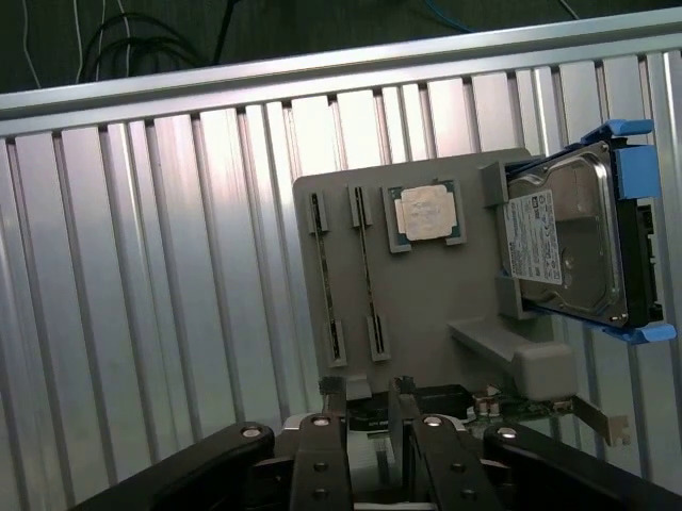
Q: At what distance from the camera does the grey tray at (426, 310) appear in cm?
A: 36.0
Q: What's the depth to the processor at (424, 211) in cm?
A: 34.6
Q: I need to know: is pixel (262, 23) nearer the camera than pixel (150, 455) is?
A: Nope
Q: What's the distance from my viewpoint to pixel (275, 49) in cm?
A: 119.9
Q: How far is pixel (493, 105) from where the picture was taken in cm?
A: 36.7
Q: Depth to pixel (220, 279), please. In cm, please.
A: 36.4
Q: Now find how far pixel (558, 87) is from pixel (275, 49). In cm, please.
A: 101.7
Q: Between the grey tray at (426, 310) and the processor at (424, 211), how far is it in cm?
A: 8.5
